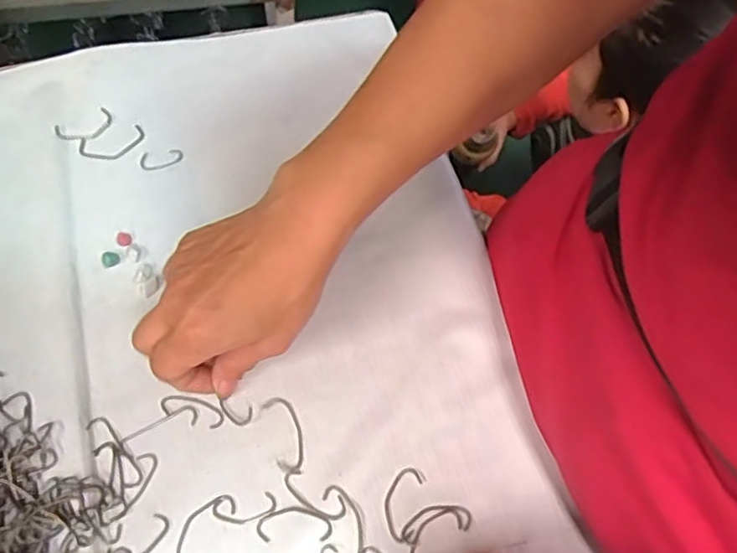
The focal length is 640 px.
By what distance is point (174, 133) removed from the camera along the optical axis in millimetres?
440

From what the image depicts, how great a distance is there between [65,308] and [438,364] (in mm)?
223

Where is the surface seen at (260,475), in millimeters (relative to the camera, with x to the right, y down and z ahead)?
(-58, 106, 339)

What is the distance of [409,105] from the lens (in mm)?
295

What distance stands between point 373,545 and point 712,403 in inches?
6.95

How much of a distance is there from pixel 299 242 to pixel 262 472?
0.13m

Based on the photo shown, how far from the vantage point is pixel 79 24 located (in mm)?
1101

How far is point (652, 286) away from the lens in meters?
0.26

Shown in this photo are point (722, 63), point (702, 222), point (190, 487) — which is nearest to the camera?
point (702, 222)

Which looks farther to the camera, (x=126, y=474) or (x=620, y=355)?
(x=126, y=474)

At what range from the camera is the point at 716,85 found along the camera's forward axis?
263mm

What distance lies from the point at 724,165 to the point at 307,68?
0.32 metres

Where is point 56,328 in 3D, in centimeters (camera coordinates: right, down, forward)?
(-18.3, 3.1, 36.6)

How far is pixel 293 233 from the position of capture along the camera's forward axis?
298mm

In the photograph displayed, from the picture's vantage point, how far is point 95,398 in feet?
1.15

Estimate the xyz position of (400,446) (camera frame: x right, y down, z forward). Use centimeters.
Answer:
(1.7, 9.3, 35.3)

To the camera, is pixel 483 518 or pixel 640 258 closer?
pixel 640 258

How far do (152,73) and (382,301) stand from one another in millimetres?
241

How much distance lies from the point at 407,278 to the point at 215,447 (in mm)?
153

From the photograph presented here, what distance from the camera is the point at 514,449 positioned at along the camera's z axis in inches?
14.08

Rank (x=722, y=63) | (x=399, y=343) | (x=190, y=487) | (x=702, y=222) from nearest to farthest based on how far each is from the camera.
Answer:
(x=702, y=222), (x=722, y=63), (x=190, y=487), (x=399, y=343)

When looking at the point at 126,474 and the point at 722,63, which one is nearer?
the point at 722,63

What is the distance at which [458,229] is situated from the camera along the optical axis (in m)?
0.42
